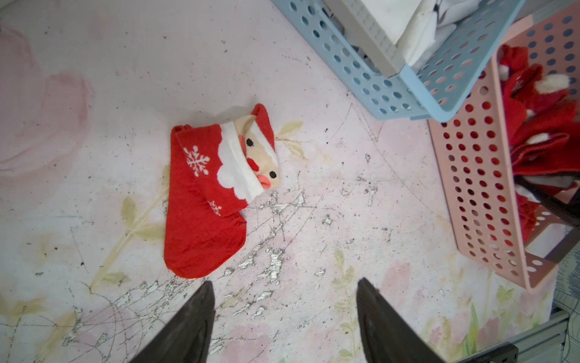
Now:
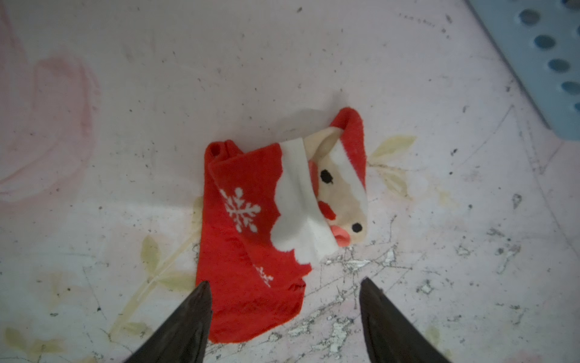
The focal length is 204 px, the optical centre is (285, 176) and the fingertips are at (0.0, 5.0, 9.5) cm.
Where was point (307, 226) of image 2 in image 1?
[241, 174]
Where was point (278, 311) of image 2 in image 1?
[229, 245]
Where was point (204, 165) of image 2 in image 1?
[171, 141]
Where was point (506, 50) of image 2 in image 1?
[338, 74]
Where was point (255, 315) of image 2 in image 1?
[212, 250]
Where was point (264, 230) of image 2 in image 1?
[212, 173]
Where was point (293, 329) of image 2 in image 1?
[242, 263]
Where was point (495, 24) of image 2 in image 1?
[329, 61]
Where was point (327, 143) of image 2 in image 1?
[248, 124]
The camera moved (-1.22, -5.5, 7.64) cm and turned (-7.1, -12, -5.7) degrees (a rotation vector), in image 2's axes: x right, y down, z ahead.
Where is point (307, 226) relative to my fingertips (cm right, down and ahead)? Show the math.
Match in image 1: (241, 174)
Lens distortion: small
With the camera's turn undone = (241, 174) rotated by (7.1, 12, 5.7) degrees = (286, 147)
Disparity in y = 147 - 226 = -79 px
Pixels from centre = 147 - 176 = -29 px
Depth = (focal length × move down - pixels from centre × move ahead) / disparity = (204 × (-5.5) - (-29) × 7.64) / (-79) = (-1122 - (-221.56)) / (-79) = -900.44 / (-79) = 11.4 cm
Right of the camera ≈ 1.2 cm
Down from the camera ≈ 2.6 cm
Offset = (right, down, depth) - fingertips = (1.2, 2.6, 11.4) - (0.0, 5.0, 9.5) = (1.2, -2.4, 1.9) cm
Between the fingers? no
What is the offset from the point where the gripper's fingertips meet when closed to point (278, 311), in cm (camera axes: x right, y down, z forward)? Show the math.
Match in image 1: (229, 245)
Lens distortion: small
With the camera's turn undone = (229, 245) rotated by (7.1, 12, 5.7) degrees = (269, 212)
Disparity in y = 212 - 311 = -99 px
Pixels from centre = 212 - 176 = 36 px
Depth = (focal length × move down - pixels from centre × move ahead) / disparity = (204 × (-5.5) - 36 × 7.64) / (-99) = (-1122 - 275.04) / (-99) = -1397.04 / (-99) = 14.1 cm
Right of the camera ≈ -0.5 cm
Down from the camera ≈ 8.7 cm
Offset = (right, down, depth) - fingertips = (-0.5, 8.7, 14.1) - (0.0, 5.0, 9.5) = (-0.5, 3.7, 4.6) cm
Between the fingers? no
